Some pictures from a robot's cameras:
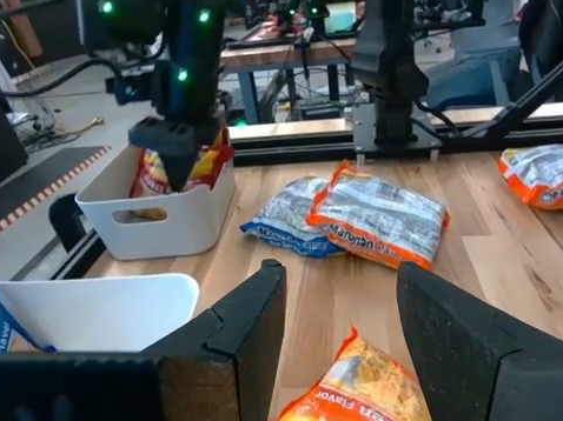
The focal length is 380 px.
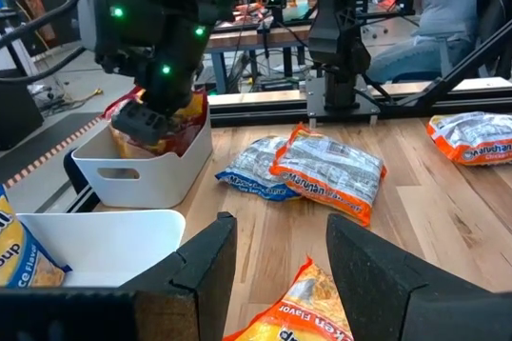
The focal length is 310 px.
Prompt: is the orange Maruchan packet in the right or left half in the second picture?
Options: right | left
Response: right

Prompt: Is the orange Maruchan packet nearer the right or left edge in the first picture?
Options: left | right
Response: right

